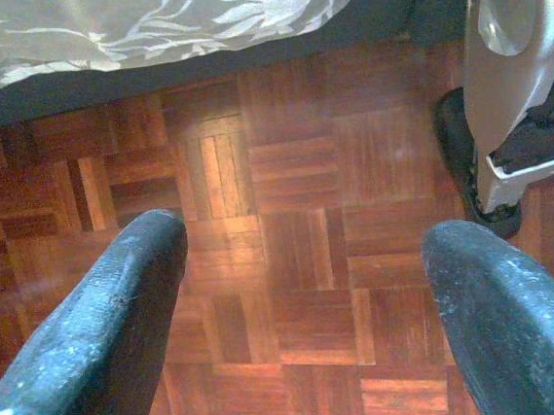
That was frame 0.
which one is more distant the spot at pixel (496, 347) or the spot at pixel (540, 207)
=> the spot at pixel (540, 207)
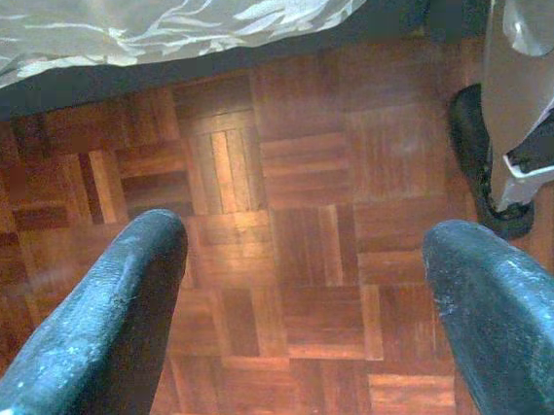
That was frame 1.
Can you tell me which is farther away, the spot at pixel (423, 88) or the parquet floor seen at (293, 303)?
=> the parquet floor seen at (293, 303)
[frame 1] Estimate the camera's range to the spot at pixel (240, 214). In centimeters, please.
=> 66.4cm
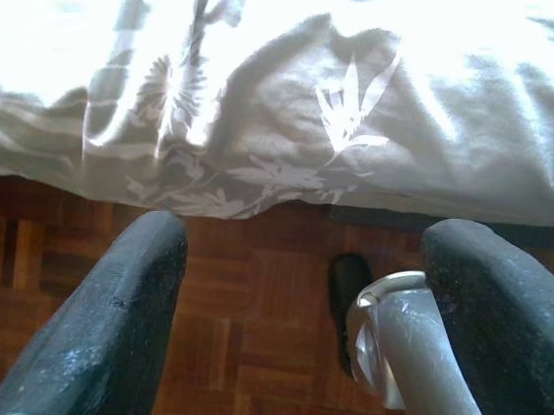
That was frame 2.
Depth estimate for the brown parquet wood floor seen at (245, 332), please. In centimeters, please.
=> 70.7cm
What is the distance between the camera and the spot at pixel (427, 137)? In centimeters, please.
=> 24.9cm
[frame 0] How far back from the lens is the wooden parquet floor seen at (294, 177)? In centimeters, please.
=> 62.8cm
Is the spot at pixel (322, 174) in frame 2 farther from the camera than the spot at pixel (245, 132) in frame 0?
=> no
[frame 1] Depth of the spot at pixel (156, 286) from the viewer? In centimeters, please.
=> 7.6cm
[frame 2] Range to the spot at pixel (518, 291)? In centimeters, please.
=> 6.7cm
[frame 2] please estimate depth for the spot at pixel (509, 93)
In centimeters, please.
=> 23.2cm
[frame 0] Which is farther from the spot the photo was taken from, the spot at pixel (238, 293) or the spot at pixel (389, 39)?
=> the spot at pixel (238, 293)
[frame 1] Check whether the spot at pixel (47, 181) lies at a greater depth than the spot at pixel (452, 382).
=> yes
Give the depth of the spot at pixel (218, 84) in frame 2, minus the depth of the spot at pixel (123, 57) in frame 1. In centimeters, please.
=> -7.2cm
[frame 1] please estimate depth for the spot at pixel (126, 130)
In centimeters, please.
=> 67.7cm
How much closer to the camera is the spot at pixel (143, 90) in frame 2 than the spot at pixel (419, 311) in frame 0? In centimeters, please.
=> 36.9cm
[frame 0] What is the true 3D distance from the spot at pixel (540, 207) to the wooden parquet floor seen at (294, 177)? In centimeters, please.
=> 35.5cm
